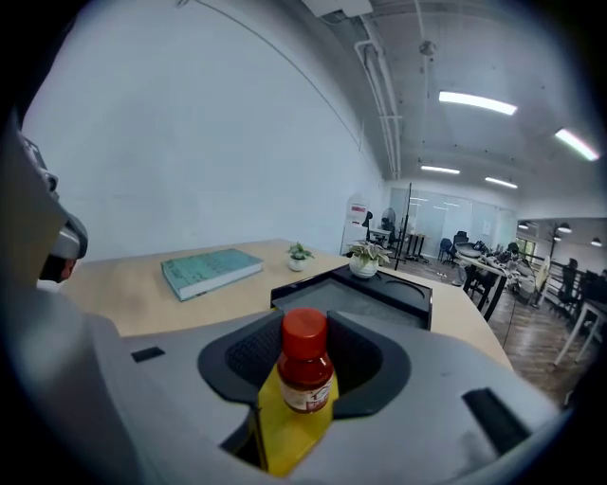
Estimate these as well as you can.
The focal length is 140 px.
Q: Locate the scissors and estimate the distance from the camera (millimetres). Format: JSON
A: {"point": null, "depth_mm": null}
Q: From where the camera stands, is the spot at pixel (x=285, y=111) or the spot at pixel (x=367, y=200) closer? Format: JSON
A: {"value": "spot at pixel (x=285, y=111)"}
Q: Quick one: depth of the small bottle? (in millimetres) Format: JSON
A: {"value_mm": 80}
